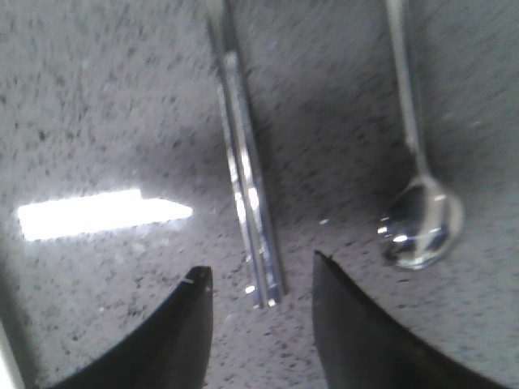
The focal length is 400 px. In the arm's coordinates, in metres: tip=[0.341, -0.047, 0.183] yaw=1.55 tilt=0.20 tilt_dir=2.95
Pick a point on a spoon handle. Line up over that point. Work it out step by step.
Spoon handle: pixel (401, 44)
Where the gripper would land: (260, 230)
Gap right in the picture ≈ 0.062 m
Gap up in the picture ≈ 0.079 m
Picture right, in the arm's axes = (cos(yaw), sin(yaw)) = (cos(1.55), sin(1.55)) = (0.021, 1.000)
Picture up, in the arm's axes = (-sin(yaw), cos(yaw)) = (-1.000, 0.021)
Move = gap right · picture right + gap up · picture up = 0.062 · (0.021, 1.000) + 0.079 · (-1.000, 0.021) = (-0.078, 0.064) m
Goal = tip + move = (0.341, -0.047) + (-0.078, 0.064) = (0.263, 0.017) m
Length of the move = √((-0.078)² + 0.064²) = 0.101 m
Lined up before the move (within 0.02 m)? 0.101 ≥ 0.02, so no
